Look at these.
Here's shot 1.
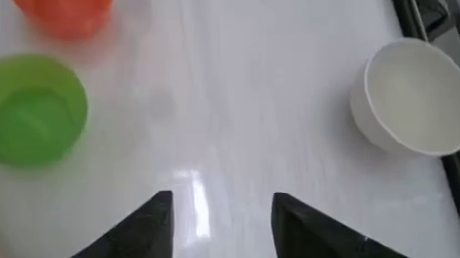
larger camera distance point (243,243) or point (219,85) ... Point (219,85).
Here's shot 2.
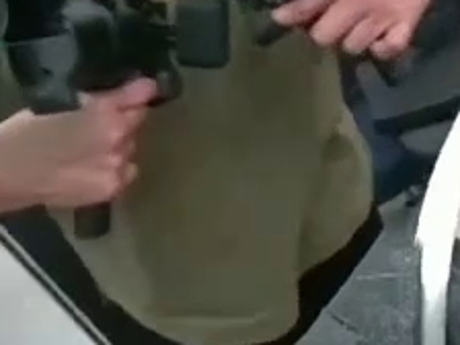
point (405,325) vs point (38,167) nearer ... Point (405,325).
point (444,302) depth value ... 8.2 cm.
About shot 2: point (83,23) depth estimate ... 38.7 cm.
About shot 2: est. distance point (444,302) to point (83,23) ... 33.8 cm.
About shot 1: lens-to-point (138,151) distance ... 39.4 cm.
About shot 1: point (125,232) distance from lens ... 7.4 cm.
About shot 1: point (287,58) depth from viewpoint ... 50.1 cm.
